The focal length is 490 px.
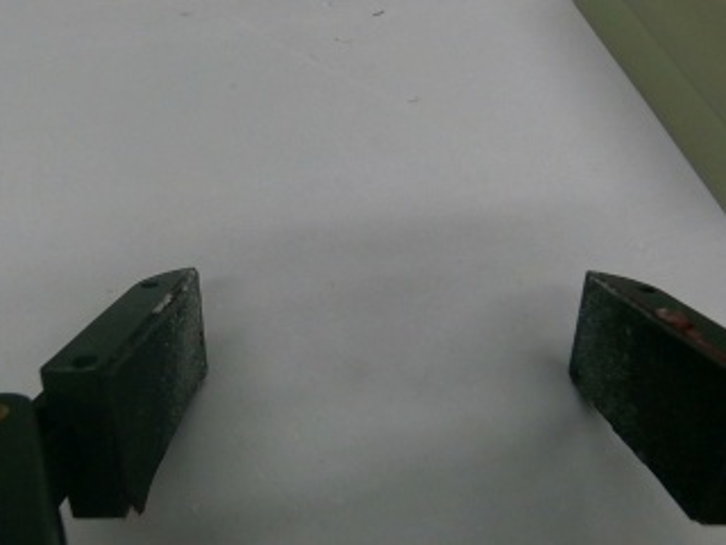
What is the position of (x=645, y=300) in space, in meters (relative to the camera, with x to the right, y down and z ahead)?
(0.043, 0.004, 0.078)

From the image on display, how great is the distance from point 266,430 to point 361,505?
23 mm

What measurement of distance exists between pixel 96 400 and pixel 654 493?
96mm

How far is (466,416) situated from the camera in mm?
98

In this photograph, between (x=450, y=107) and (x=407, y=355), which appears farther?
(x=450, y=107)

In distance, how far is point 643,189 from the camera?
0.127 meters

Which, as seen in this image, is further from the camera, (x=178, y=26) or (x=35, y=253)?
(x=178, y=26)

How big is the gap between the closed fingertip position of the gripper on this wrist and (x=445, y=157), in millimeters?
44

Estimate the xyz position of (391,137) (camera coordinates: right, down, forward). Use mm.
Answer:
(7, -36, 133)

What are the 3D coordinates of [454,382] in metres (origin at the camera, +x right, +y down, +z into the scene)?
(0.019, 0.022, 0.101)

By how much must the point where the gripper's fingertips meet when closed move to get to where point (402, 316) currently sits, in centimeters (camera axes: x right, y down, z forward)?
(0.4, 0.2, -0.6)

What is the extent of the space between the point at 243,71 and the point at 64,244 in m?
0.070

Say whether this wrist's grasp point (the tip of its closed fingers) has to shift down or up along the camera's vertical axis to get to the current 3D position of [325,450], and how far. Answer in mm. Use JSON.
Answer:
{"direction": "down", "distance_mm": 27}

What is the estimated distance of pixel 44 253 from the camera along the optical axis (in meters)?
0.112

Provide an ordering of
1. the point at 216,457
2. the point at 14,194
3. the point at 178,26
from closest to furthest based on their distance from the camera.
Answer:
the point at 216,457 < the point at 14,194 < the point at 178,26

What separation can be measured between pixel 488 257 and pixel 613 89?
7.1 centimetres

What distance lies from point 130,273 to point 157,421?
0.166 ft

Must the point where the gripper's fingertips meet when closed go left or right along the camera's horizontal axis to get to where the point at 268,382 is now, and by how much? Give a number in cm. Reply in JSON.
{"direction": "left", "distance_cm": 2.4}

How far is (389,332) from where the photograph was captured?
10.6 centimetres

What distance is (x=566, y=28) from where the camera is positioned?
0.157m

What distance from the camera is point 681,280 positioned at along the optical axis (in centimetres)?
11.5

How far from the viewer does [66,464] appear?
0.060 metres

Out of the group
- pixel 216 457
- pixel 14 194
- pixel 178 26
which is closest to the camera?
pixel 216 457

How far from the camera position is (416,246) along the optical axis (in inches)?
4.60

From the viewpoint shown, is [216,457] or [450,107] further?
[450,107]

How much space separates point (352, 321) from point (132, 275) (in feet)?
0.169

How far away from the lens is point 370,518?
0.291 ft
